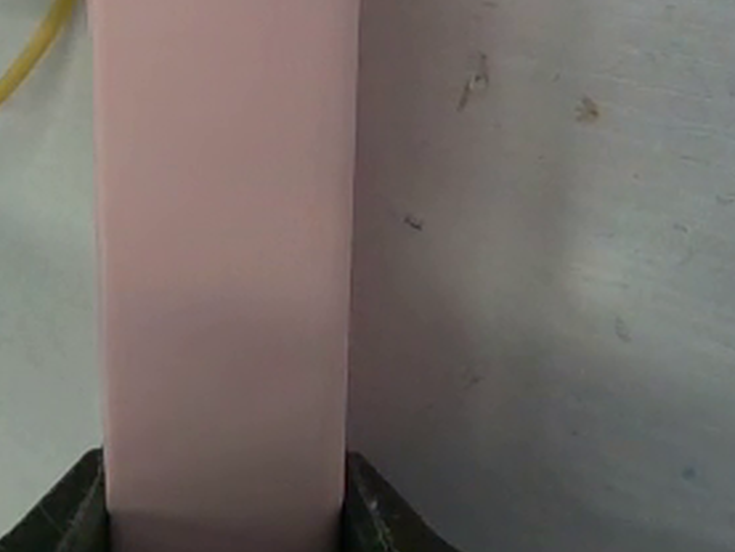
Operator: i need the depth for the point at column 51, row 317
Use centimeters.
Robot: approx. 18.2 cm
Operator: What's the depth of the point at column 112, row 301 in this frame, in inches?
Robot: approx. 4.2 in
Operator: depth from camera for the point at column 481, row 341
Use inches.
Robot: approx. 5.3 in
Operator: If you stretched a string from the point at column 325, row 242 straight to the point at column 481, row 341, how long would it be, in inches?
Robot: approx. 1.4 in
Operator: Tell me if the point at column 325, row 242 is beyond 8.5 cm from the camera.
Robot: yep
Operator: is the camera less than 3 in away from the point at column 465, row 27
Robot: nope
